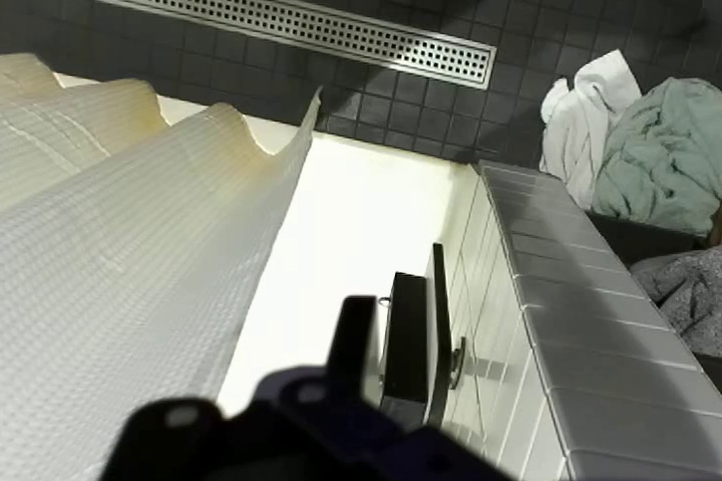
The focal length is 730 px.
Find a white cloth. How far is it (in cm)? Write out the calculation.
Location: (581, 111)
Edge pixels: (542, 103), (608, 133)
Apparent size = √((608 − 542)² + (133 − 103)²) = 72 px
Actual size ≈ 12.4 cm
Distance = focal length × actual size / apparent size = 730 × 12.4 / 72 = 125.7 cm
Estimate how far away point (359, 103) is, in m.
1.264
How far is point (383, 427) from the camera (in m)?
0.105
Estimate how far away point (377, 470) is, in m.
0.090
